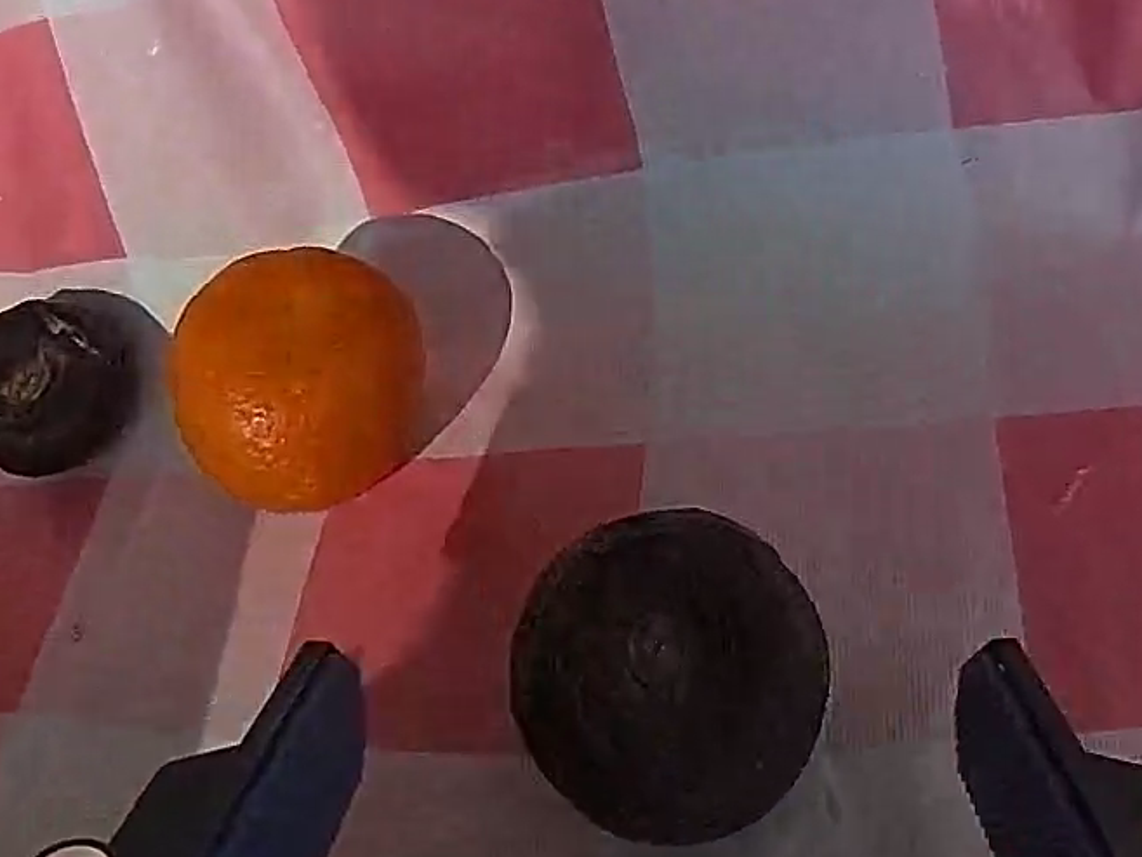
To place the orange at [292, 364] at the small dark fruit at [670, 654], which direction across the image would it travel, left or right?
right

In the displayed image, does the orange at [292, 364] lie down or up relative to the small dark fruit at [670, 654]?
up

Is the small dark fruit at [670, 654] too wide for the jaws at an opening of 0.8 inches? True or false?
True.

